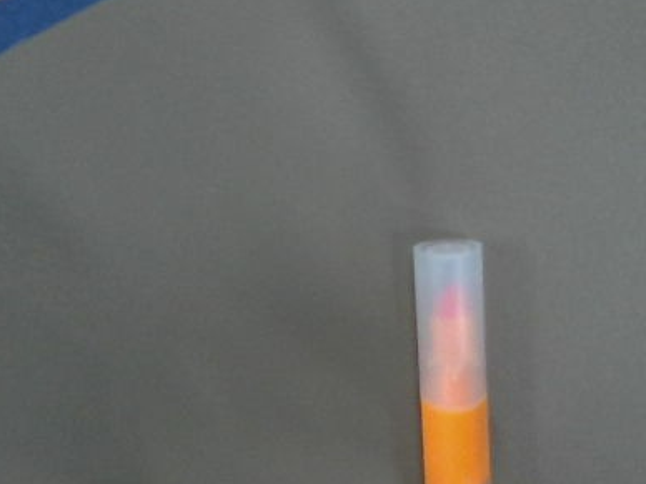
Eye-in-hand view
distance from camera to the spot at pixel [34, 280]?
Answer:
Approximately 19.2 centimetres.
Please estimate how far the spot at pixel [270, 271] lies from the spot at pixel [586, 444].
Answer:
About 9.0 centimetres.
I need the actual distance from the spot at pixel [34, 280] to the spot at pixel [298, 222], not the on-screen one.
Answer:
Just about 6.4 centimetres.
